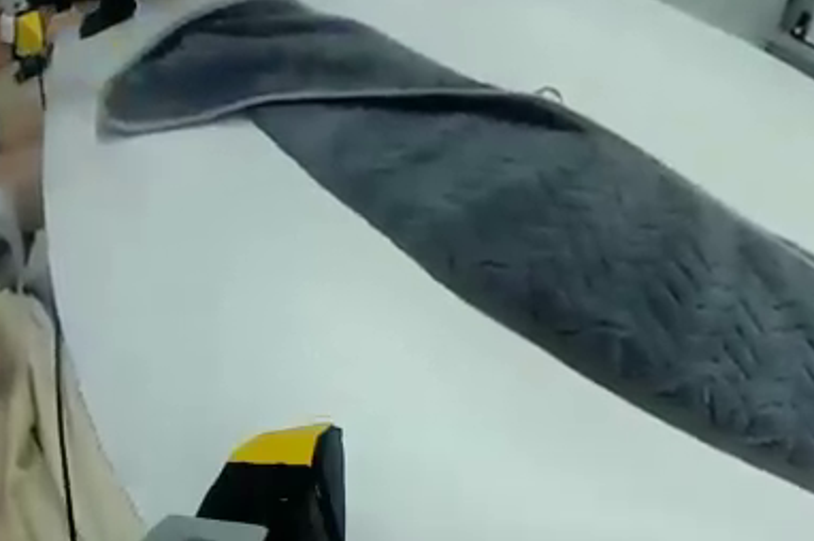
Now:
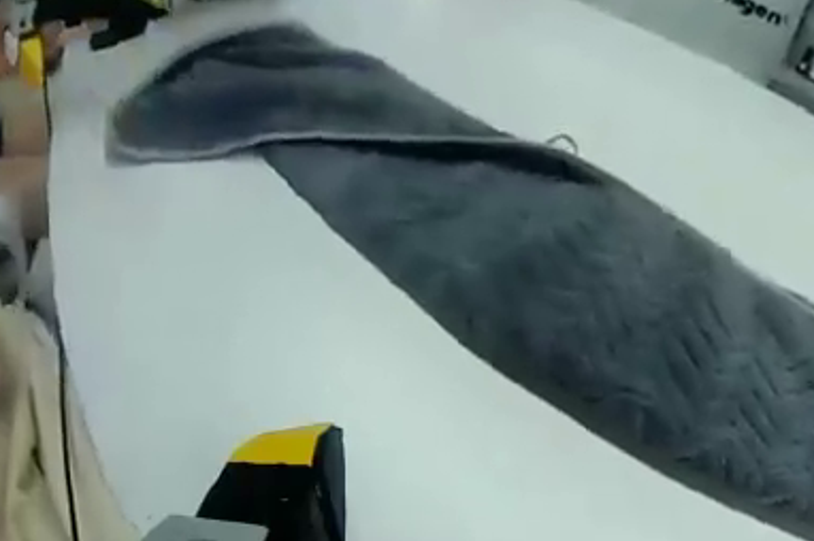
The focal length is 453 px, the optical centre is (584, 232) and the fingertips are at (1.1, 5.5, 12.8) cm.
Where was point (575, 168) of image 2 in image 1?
[559, 116]
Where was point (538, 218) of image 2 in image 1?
[519, 162]
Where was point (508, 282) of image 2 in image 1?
[486, 222]
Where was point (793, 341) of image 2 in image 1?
[779, 282]
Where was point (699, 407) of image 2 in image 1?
[680, 342]
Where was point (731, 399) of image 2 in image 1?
[714, 335]
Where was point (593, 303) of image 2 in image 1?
[570, 238]
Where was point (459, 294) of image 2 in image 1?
[440, 237]
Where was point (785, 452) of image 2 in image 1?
[770, 389]
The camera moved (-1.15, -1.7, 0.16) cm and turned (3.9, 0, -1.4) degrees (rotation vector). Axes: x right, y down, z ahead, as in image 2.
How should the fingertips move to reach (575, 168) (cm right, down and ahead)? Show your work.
Match in image 1: (559, 116)
Lens distortion: too large to triangulate
Depth ≈ 32.6 cm
Right of the camera = (x - centre x) * depth / focal length = (575 - 584) * 32.6 / 453 = -0.6 cm
Down from the camera = (y - centre y) * depth / focal length = (168 - 232) * 32.6 / 453 = -4.6 cm
Offset = (right, down, depth) - fingertips = (-0.6, -4.6, 32.6) - (1.1, 5.5, 12.8) = (-1.7, -10.1, 19.8) cm
Is that point where the fingertips would close? no
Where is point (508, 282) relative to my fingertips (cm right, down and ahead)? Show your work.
Match in image 1: (486, 222)
Lens distortion: small
With the camera's turn undone = (486, 222) rotated by (-3.9, 0, 1.4) degrees = (486, 250)
Parallax in y = 250 - 282 = -32 px
Pixels from centre = 250 - 232 = 18 px
Depth = (focal length * move down - pixels from centre * move ahead) / parallax = (453 * (-1.7) - 18 * 0.16) / (-32) = (-770.1 - 2.88) / (-32) = -772.98 / (-32) = 24.2 cm
Right of the camera = (x - centre x) * depth / focal length = (508 - 584) * 24.2 / 453 = -4.1 cm
Down from the camera = (y - centre y) * depth / focal length = (282 - 232) * 24.2 / 453 = 2.7 cm
Offset = (right, down, depth) - fingertips = (-4.1, 2.7, 24.2) - (1.1, 5.5, 12.8) = (-5.2, -2.8, 11.4) cm
Is that point where the fingertips would close? no
